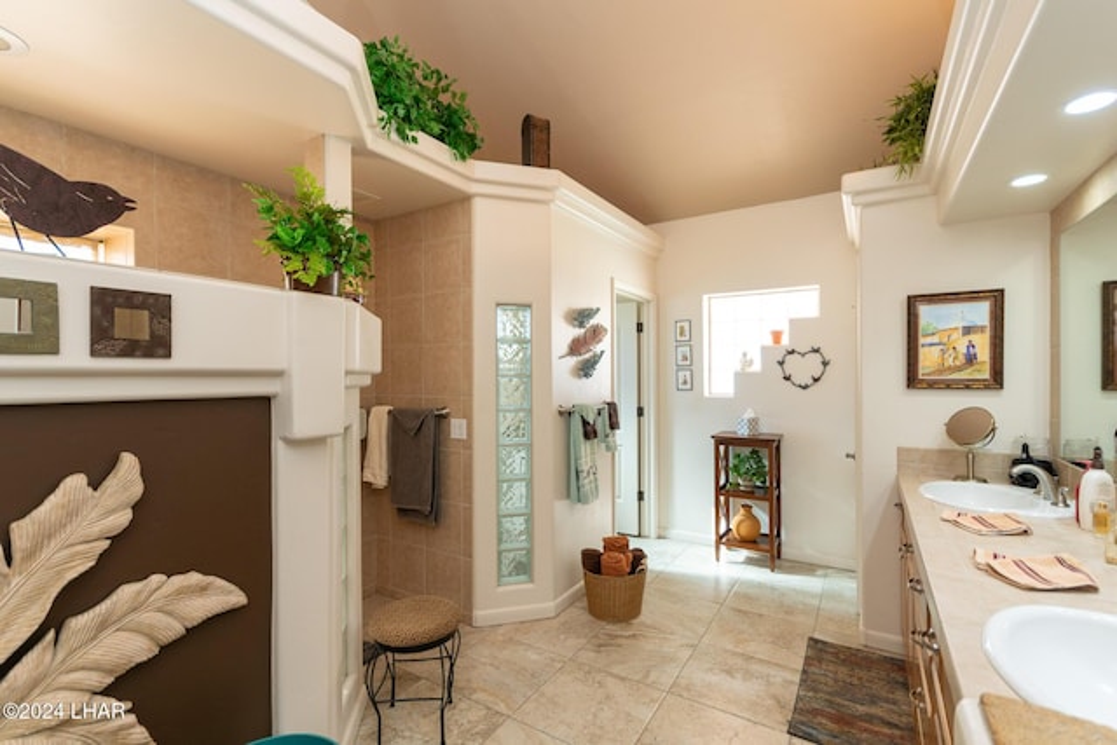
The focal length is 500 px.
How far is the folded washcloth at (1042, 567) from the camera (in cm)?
132.3
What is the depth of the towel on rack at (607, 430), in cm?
332.0
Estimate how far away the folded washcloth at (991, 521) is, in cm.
173.0
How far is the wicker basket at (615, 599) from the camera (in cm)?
285.7
